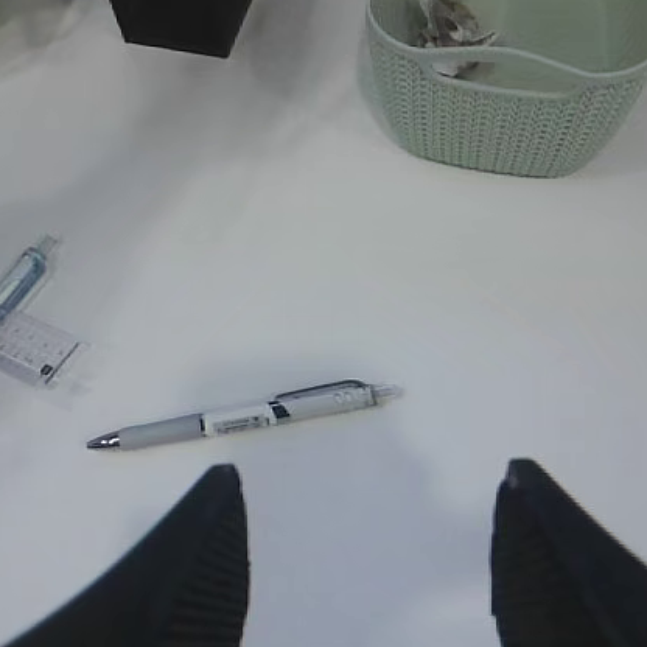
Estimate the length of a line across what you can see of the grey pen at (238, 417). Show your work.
Actual size ~ 14.8 cm
Edge pixels: (89, 447), (393, 387)
Apparent size = sqrt((393 - 89)**2 + (447 - 387)**2) = 310 px
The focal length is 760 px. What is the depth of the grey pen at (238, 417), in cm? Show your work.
Depth = focal length * actual size / apparent size = 760 * 14.8 / 310 = 36.3 cm
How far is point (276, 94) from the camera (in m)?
0.482
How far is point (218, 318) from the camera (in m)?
0.404
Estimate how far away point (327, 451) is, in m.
0.367
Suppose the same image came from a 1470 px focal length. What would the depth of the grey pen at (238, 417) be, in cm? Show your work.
Depth = focal length * actual size / apparent size = 1470 * 14.8 / 310 = 70.2 cm
